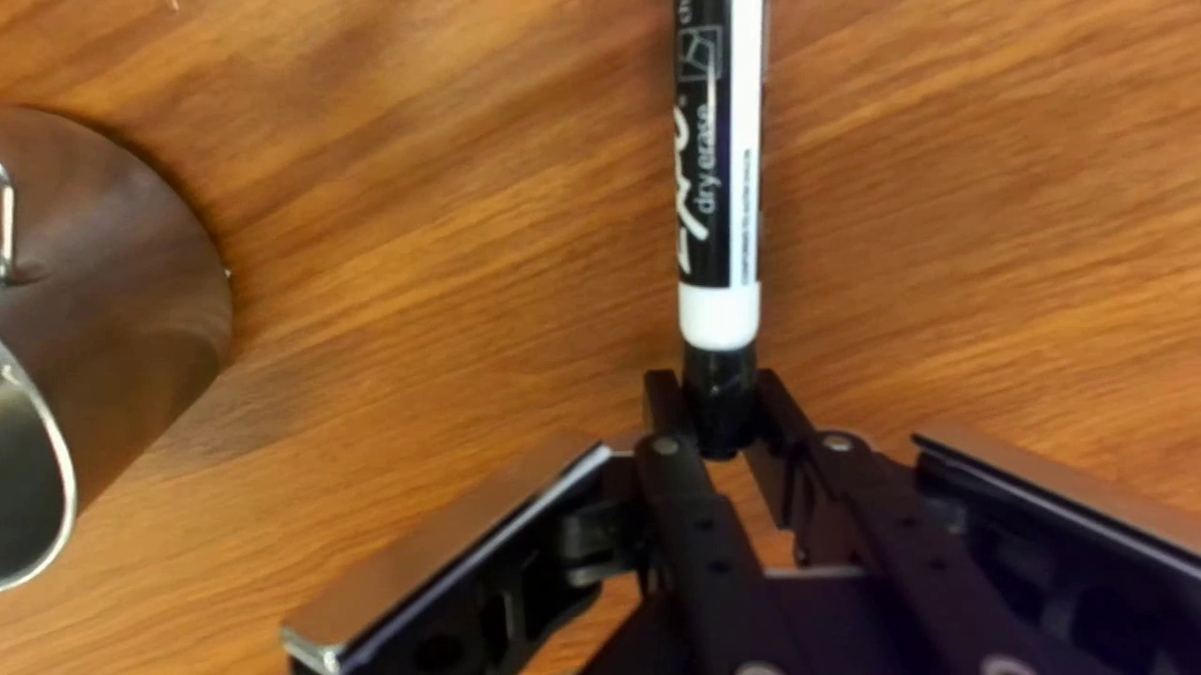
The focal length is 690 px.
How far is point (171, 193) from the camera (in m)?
0.171
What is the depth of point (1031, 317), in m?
0.173
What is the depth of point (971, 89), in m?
0.149
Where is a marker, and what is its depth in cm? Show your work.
Position in the image: (719, 170)
Edge pixels: (678, 228), (759, 228)
Apparent size = 759 - 678 = 81 px
Actual size ~ 1.6 cm
Distance from the camera = focal length * actual size / apparent size = 690 * 1.6 / 81 = 13.6 cm
